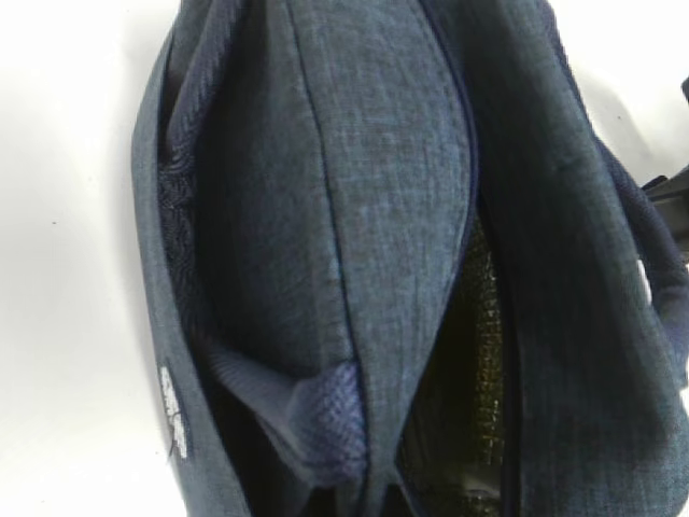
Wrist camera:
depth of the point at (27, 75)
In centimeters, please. 31.6 centimeters from the camera.
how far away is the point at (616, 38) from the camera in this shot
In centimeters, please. Around 47.5 centimeters.
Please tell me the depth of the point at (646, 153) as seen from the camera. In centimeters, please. 44.6 centimeters, roughly.
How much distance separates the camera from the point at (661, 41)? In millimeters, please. 492 millimeters.
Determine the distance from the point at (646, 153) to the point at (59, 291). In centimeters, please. It comes to 44.7 centimeters.
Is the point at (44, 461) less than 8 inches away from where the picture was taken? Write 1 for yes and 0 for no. 0
